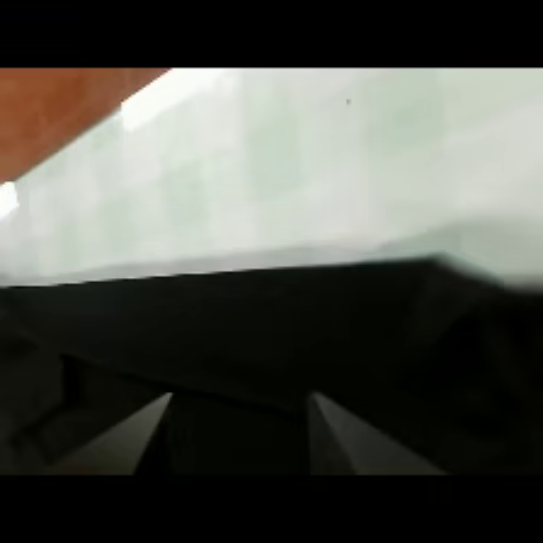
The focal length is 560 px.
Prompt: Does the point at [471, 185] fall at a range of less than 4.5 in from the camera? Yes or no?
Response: no

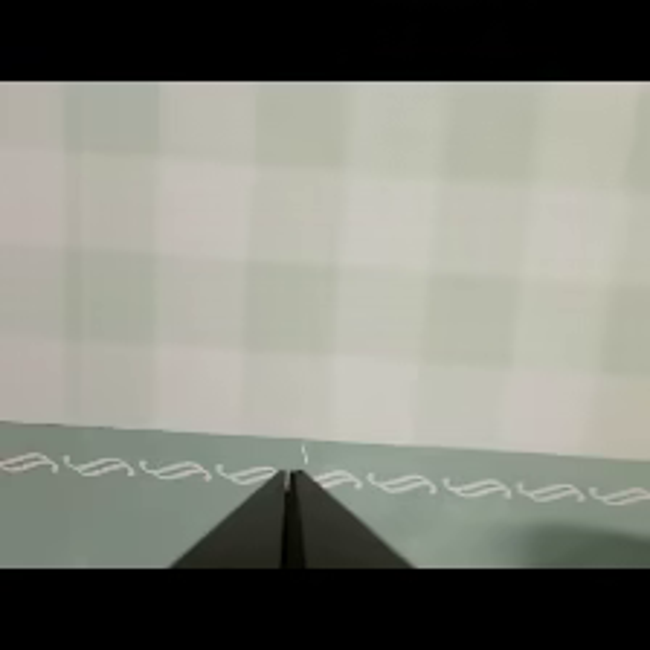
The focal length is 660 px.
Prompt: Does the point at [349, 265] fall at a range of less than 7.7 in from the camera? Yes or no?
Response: no

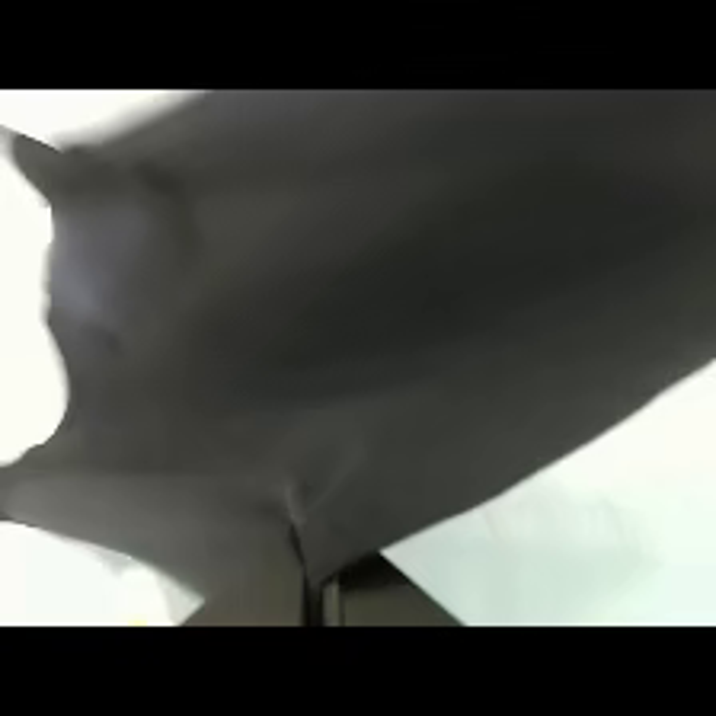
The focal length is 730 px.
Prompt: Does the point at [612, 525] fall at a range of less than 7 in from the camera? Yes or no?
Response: no

